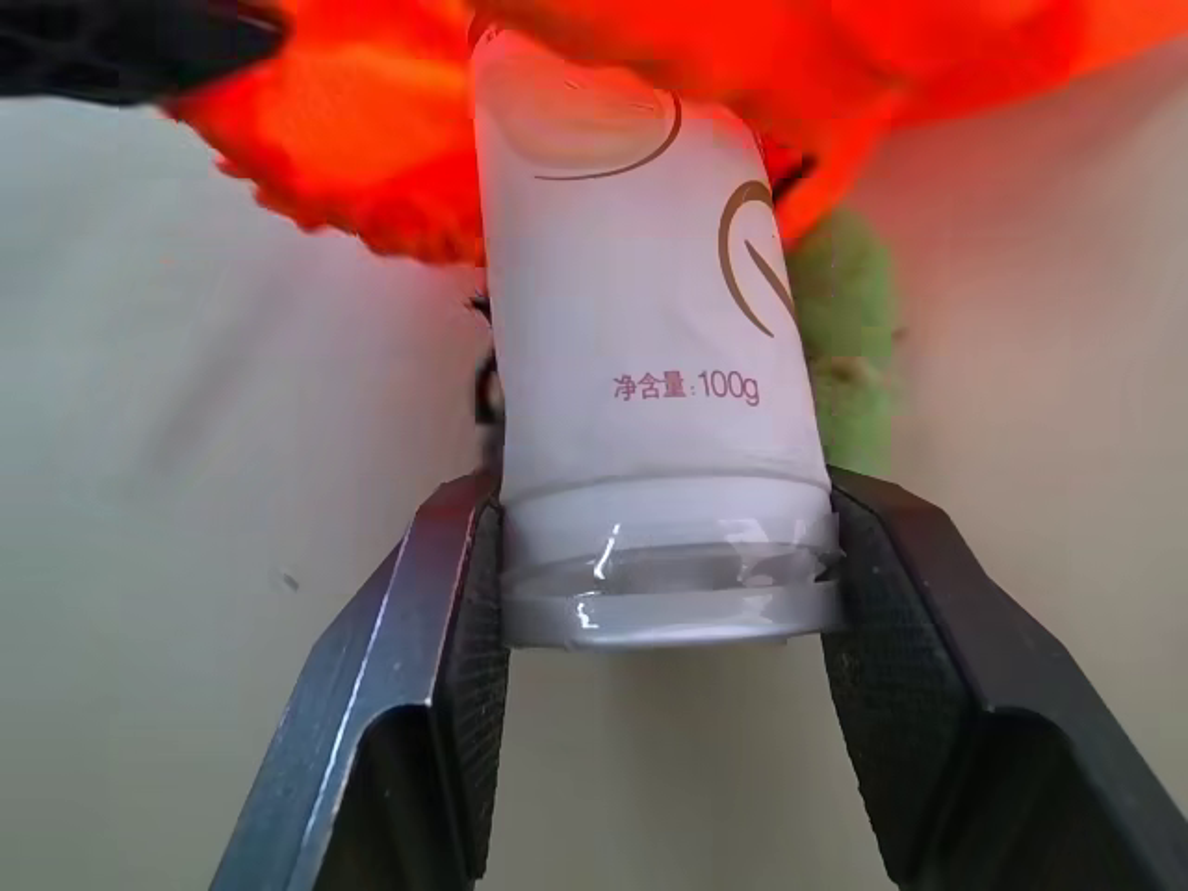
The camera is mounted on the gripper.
[INFO] the white tube grasp width: 38mm
